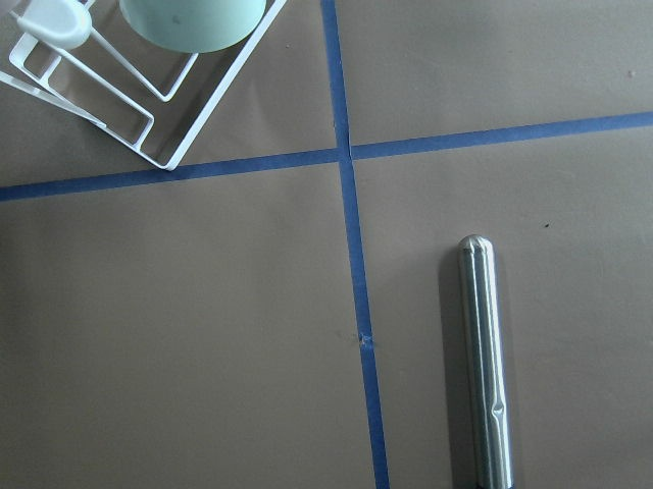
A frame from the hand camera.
What distance separates the point at (486, 276) from the camera (millimeters)? Answer in JSON.

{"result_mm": 324}

Give the depth of the point at (319, 214) relative to the camera. Answer in millimeters. Answer in JSON.

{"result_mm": 338}

i need the depth for the steel muddler seen at (482, 366)
Answer in millimeters. Answer in JSON.

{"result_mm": 325}

For this image, is the point at (400, 128) less than 200 millimeters away from the camera? Answer in JSON.

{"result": false}

Compute the norm of the vector from the steel muddler seen at (482, 366) to the point at (12, 271). Answer in millimeters. Answer in JSON.

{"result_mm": 339}

Is the point at (77, 207) less than 500 millimeters away from where the picture was taken? Answer in JSON.

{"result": true}

Find the distance between the point at (416, 156) and the camera. Answer in millimeters. Answer in JSON.

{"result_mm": 336}

The point at (400, 128) to the point at (416, 156), how far (millimeters)? Answer in JSON.

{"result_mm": 23}

